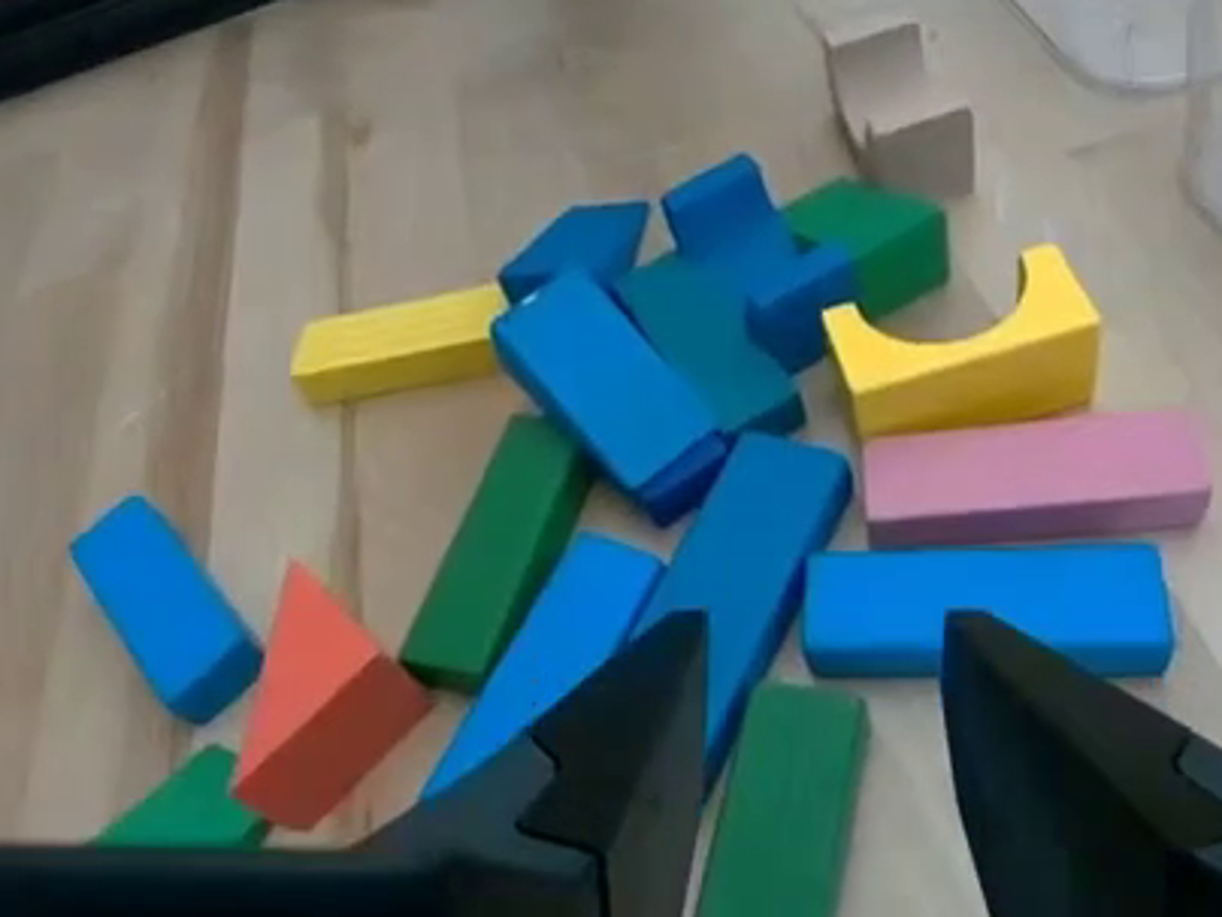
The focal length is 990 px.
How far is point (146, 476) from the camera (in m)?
0.310
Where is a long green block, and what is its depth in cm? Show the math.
Pixel: (515, 531)
Edge pixels: (440, 685), (561, 431)
Size in the image = √((561 - 440)² + (685 - 431)²) = 281 px
True size ≈ 7.2 cm
Distance = focal length × true size / size in the image = 990 × 7.2 / 281 = 25.4 cm
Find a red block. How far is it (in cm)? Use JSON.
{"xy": [340, 700], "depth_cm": 21.7}
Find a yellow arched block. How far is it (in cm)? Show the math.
Pixel: (1005, 376)
Edge pixels: (847, 389), (1096, 315)
Size in the image = √((1096 - 847)² + (389 - 315)²) = 260 px
True size ≈ 6.0 cm
Distance = focal length × true size / size in the image = 990 × 6.0 / 260 = 22.8 cm
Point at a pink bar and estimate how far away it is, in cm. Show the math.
Pixel: (1099, 473)
Edge pixels: (863, 488), (1207, 467)
Size in the image = √((1207 - 863)² + (488 - 467)²) = 345 px
True size ≈ 7.6 cm
Distance = focal length × true size / size in the image = 990 × 7.6 / 345 = 21.8 cm
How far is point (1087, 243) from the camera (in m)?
0.279
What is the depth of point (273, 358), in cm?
33.0
